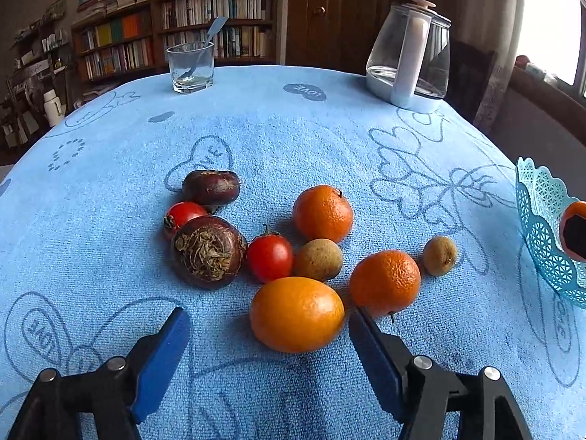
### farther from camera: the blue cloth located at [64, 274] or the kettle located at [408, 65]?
the kettle

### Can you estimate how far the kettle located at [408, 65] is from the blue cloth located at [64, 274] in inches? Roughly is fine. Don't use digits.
seventeen inches

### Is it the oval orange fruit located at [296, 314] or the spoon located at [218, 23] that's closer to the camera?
the oval orange fruit

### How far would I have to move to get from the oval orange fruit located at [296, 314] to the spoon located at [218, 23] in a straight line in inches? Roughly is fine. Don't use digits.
fifteen inches

